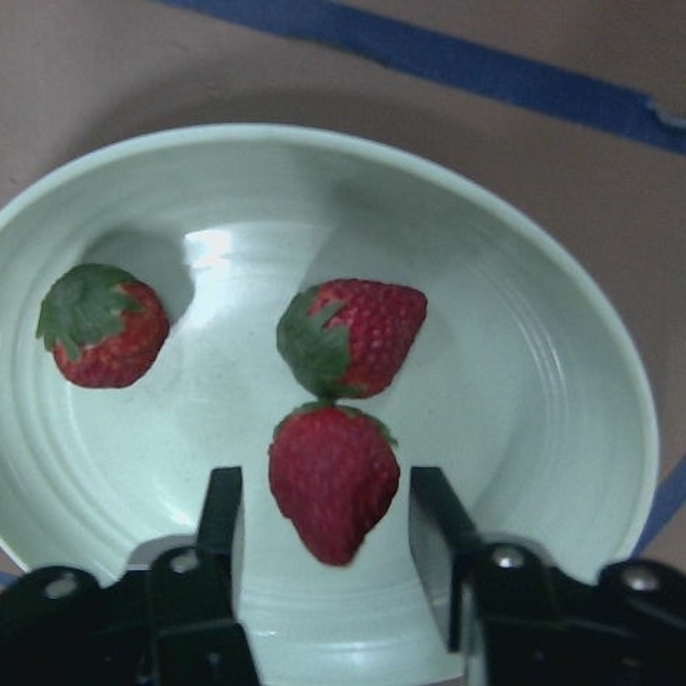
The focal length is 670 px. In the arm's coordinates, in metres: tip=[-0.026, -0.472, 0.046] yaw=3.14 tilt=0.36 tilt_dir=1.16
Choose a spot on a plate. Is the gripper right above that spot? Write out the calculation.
Plate: at (520, 392)
Spot straight below the gripper: (328, 503)
Error right in the picture ≈ 0.047 m
Error up in the picture ≈ 0.012 m
Picture right, in the arm's axes = (cos(yaw), sin(yaw)) = (cos(3.14), sin(3.14)) = (-1.000, 0.002)
Picture up, in the arm's axes = (-sin(yaw), cos(yaw)) = (-0.002, -1.000)
Move = error right × picture right + error up × picture up = 0.047 × (-1.000, 0.002) + 0.012 × (-0.002, -1.000) = (-0.047, -0.012) m
Target = tip + move = (-0.026, -0.472) + (-0.047, -0.012) = (-0.073, -0.484) m
Length of the move = √((-0.047)² + (-0.012)²) = 0.049 m
Lined up (within 0.02 m)? 0.049 ≥ 0.02, so no
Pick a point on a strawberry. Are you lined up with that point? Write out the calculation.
Strawberry: at (102, 325)
Spot straight below the gripper: (328, 503)
Error right in the picture ≈ -0.056 m
Error up in the picture ≈ 0.037 m
Picture right, in the arm's axes = (cos(yaw), sin(yaw)) = (cos(3.14), sin(3.14)) = (-1.000, 0.002)
Picture up, in the arm's axes = (-sin(yaw), cos(yaw)) = (-0.002, -1.000)
Move = error right × picture right + error up × picture up = -0.056 × (-1.000, 0.002) + 0.037 × (-0.002, -1.000) = (0.056, -0.037) m
Target = tip + move = (-0.026, -0.472) + (0.056, -0.037) = (0.030, -0.509) m
Length of the move = √(0.056² + (-0.037)²) = 0.067 m
Lined up (within 0.02 m)? 0.067 ≥ 0.02, so no
